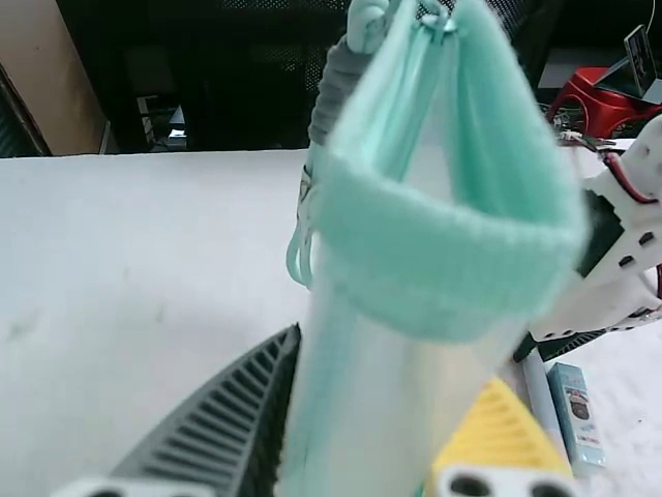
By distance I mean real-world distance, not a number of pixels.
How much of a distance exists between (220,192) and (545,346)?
0.278 metres

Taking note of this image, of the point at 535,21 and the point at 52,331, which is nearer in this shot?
the point at 52,331

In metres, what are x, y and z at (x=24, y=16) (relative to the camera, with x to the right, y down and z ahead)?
(-0.623, -0.472, 0.938)

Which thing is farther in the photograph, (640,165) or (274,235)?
(274,235)

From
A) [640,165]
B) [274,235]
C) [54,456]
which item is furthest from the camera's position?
[274,235]

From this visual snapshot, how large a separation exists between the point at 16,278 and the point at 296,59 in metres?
0.371

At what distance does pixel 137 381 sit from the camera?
0.266 m

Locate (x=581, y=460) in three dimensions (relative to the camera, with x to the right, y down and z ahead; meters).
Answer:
(0.125, 0.105, 0.234)

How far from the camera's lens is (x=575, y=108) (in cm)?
157.8

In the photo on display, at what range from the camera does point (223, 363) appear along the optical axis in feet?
0.911

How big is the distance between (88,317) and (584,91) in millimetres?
1625

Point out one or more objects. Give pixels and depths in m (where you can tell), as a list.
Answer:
- pouch [444,238]
- glue stick [578,413]: 0.250 m

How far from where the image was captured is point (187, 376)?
0.887ft

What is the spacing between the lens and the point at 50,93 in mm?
1002

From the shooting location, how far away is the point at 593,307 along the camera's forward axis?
0.217m

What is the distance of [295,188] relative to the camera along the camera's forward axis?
0.414m

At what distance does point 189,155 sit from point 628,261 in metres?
0.369

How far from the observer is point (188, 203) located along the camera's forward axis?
390mm
